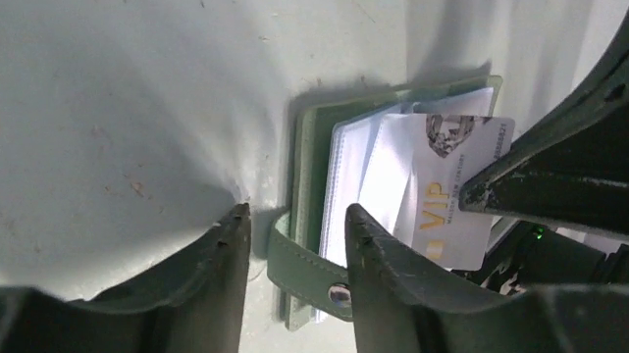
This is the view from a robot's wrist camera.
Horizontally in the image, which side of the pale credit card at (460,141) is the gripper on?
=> Left
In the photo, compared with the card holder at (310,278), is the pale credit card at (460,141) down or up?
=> Up
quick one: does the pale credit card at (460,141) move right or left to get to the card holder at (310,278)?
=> Left
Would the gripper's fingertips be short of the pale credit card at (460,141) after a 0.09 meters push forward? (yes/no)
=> No
